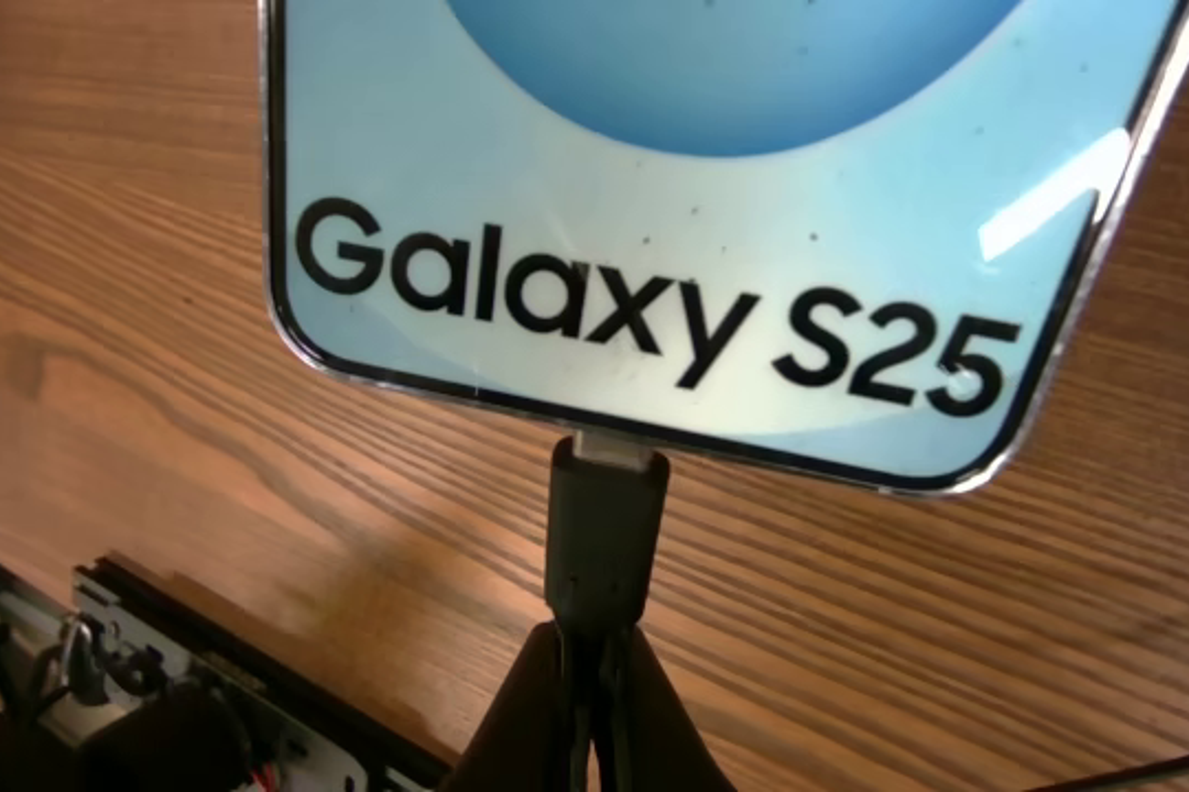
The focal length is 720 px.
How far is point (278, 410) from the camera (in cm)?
36.1
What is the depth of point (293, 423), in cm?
35.8
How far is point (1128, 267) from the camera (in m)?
0.202
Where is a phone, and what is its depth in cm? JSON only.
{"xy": [712, 227], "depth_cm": 6.3}
